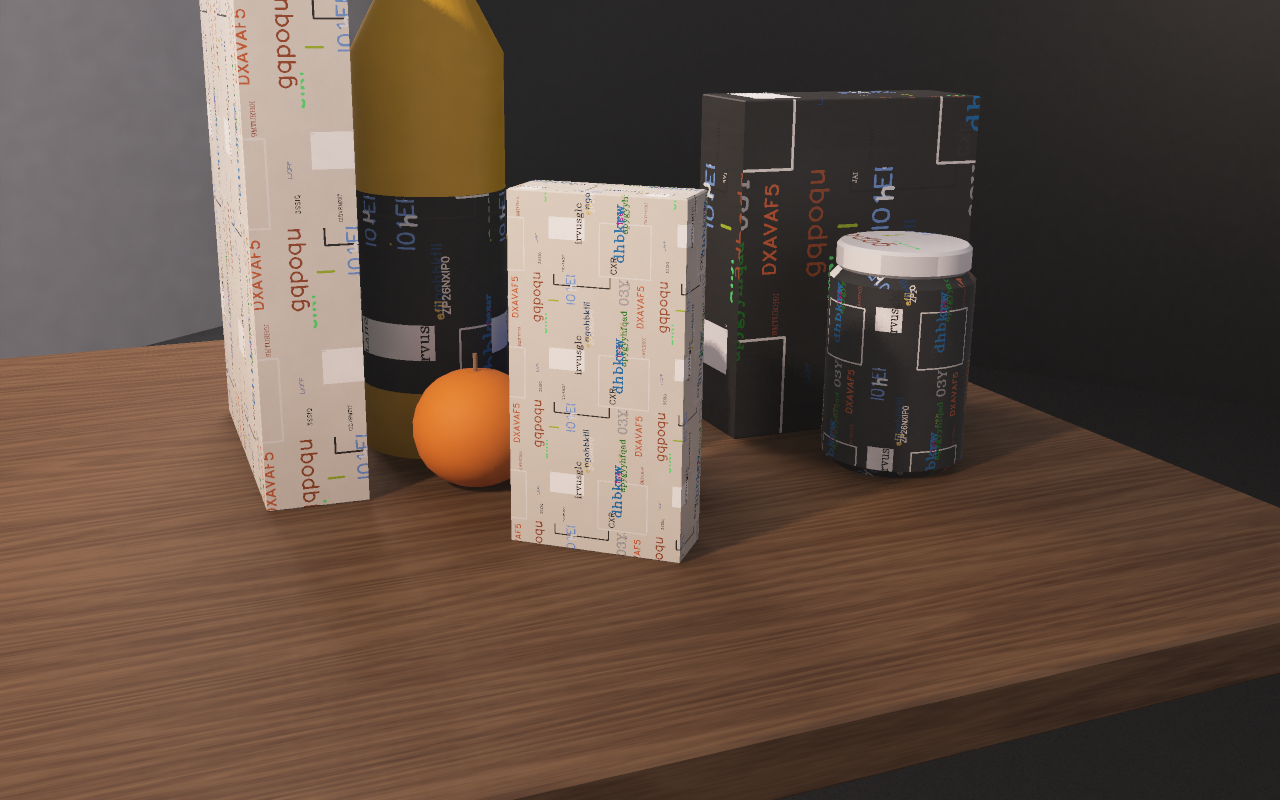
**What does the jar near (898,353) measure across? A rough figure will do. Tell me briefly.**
I'd say 0.08 m.

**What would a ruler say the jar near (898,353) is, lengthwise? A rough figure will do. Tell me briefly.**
Approximately 0.14 m.

